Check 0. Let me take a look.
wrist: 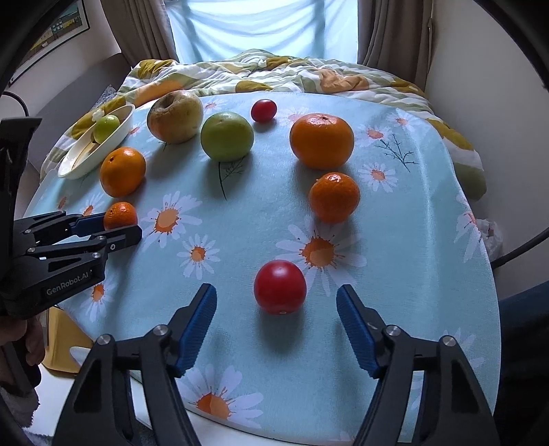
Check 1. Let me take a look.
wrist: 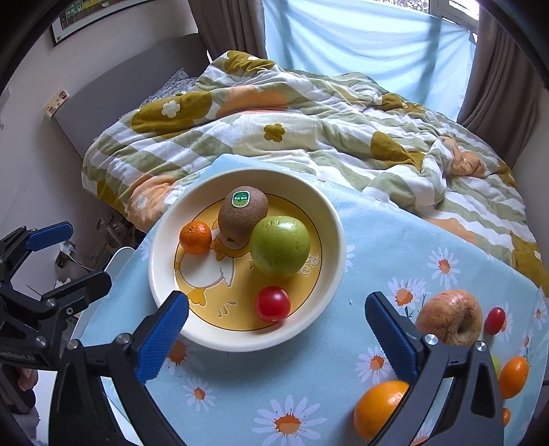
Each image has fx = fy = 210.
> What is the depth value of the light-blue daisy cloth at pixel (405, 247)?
0.212 metres
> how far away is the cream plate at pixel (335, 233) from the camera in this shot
0.194 metres
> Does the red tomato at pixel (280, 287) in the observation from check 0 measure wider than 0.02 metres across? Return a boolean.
true
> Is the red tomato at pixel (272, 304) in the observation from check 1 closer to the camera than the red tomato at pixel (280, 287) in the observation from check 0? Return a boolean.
false
